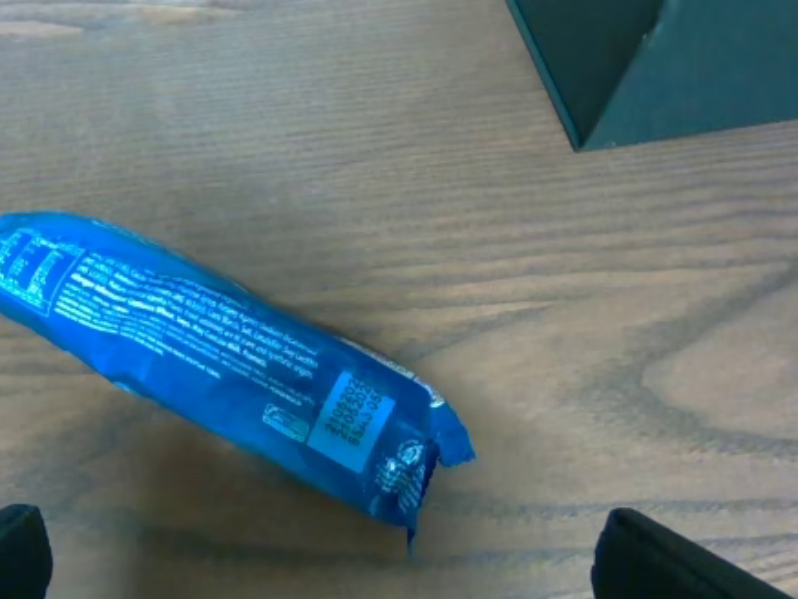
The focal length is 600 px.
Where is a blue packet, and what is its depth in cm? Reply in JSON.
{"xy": [309, 400], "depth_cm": 16.5}
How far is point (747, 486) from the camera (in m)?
0.19
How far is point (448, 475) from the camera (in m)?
0.20
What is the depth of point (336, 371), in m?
0.17
